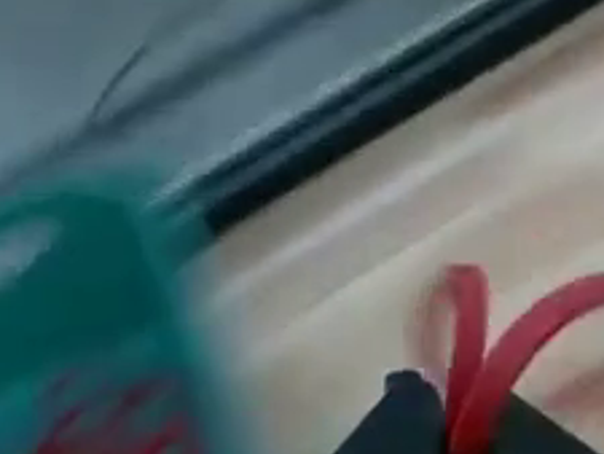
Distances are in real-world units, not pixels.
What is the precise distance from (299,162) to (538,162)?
0.095m

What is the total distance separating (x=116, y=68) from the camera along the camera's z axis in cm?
180.1

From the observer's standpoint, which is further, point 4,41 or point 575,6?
point 4,41

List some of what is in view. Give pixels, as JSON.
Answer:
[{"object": "red rubber band", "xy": [524, 337]}]

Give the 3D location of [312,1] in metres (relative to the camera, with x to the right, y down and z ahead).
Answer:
(0.024, -0.444, 1.737)

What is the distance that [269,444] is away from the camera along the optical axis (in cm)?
29.9

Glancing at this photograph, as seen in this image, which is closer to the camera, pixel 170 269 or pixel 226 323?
pixel 170 269

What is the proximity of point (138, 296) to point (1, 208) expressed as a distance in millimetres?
59

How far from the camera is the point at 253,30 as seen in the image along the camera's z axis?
5.736 feet

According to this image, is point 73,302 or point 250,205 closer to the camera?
point 73,302

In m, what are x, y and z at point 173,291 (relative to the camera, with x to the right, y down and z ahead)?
(-0.038, 0.019, 0.263)

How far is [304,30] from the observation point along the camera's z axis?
5.601 feet

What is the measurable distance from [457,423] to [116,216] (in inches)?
8.03

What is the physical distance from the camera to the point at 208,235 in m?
0.355

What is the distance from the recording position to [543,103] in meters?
0.349

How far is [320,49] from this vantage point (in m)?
1.665

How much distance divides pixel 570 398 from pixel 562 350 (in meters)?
0.018

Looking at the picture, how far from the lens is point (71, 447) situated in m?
0.315
